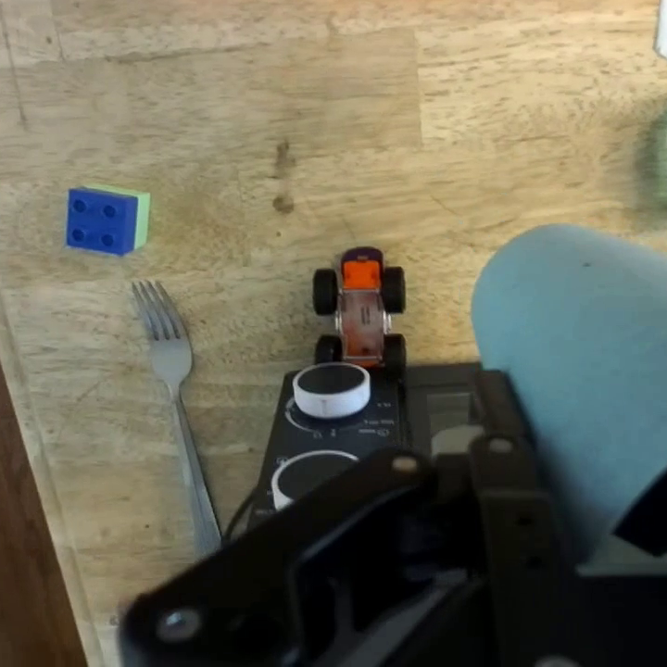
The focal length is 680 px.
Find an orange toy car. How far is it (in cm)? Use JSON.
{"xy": [359, 295], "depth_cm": 39.1}
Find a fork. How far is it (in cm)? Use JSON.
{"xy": [153, 302], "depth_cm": 42.2}
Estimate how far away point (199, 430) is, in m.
0.45
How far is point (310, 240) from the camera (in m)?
0.42
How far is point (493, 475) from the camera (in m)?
0.12
